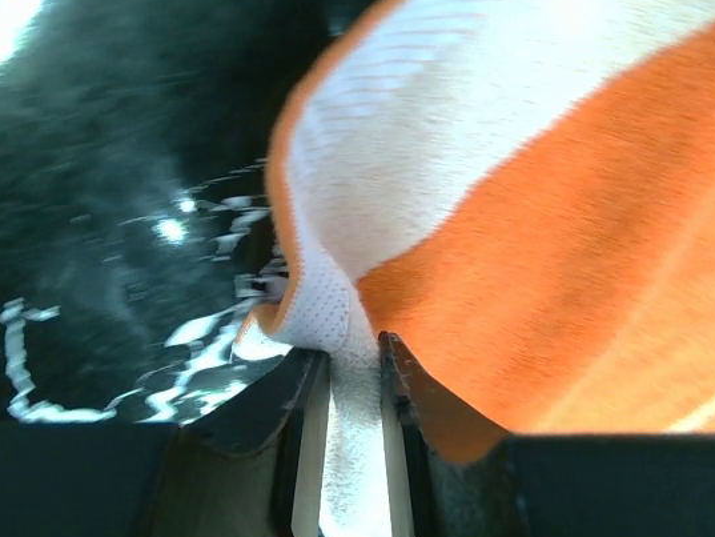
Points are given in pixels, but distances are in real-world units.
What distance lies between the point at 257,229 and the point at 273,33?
4.9 centimetres

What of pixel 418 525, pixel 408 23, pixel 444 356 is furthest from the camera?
pixel 444 356

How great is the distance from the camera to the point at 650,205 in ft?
0.502

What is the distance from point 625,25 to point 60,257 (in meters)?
0.151

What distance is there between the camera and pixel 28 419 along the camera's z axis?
16.5 cm

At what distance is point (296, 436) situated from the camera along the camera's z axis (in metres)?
0.074

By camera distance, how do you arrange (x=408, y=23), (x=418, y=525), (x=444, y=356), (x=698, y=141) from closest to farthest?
(x=418, y=525) → (x=408, y=23) → (x=698, y=141) → (x=444, y=356)

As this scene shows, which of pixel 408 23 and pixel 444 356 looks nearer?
pixel 408 23

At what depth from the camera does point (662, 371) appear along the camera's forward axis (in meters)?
0.205

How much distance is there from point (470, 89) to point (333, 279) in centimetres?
5.6

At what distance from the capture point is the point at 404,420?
0.280 ft

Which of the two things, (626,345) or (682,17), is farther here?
(626,345)

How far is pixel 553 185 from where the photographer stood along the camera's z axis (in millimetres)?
146

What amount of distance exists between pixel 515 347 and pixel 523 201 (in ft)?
0.178

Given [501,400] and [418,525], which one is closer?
[418,525]

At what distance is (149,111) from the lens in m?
0.117

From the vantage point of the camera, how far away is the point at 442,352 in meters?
0.171

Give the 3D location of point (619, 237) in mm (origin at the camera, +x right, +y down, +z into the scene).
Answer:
(80, -9, 157)

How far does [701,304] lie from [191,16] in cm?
18.9

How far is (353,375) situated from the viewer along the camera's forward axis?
13.0cm

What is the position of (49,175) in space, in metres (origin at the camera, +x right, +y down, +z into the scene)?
(-0.072, -0.022, 0.120)

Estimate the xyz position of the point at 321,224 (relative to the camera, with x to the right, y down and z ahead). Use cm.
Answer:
(-0.9, -1.2, 13.7)

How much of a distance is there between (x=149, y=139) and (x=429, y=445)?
0.095 metres
